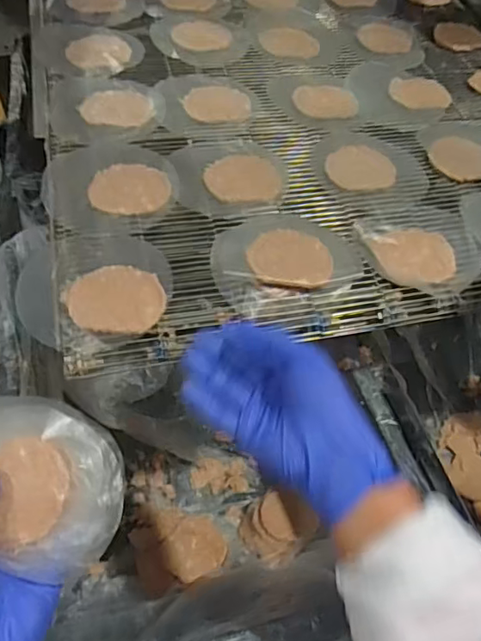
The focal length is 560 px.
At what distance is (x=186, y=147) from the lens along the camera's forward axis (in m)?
0.59

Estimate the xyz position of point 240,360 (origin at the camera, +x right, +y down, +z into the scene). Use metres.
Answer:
(0.000, 0.030, 0.413)

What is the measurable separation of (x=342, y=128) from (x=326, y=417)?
1.291 feet

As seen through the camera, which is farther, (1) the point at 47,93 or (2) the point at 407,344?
(2) the point at 407,344

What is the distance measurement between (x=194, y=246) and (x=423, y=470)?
0.29 m

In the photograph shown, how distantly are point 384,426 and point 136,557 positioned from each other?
36.0 cm

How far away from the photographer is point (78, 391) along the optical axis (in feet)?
2.38

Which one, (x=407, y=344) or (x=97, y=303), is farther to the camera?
(x=407, y=344)

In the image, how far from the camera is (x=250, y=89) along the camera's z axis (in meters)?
0.64

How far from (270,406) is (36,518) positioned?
0.575 ft

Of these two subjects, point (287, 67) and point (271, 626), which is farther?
point (287, 67)

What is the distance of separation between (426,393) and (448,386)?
3.6cm

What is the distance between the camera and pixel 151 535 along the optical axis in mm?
691

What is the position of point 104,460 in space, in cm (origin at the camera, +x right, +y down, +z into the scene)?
(-9.6, 10.0, 41.1)

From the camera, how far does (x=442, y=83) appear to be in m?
0.69

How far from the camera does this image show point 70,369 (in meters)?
0.44

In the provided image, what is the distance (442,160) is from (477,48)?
0.888 feet

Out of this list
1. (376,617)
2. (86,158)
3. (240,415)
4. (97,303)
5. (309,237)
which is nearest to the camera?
(376,617)

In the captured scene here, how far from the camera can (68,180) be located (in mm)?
549

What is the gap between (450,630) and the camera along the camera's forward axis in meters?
0.28

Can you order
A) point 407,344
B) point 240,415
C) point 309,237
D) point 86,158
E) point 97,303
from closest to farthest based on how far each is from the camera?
1. point 240,415
2. point 97,303
3. point 309,237
4. point 86,158
5. point 407,344

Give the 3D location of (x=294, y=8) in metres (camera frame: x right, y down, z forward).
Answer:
(0.074, -0.421, 0.760)

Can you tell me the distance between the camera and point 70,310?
45.4 centimetres
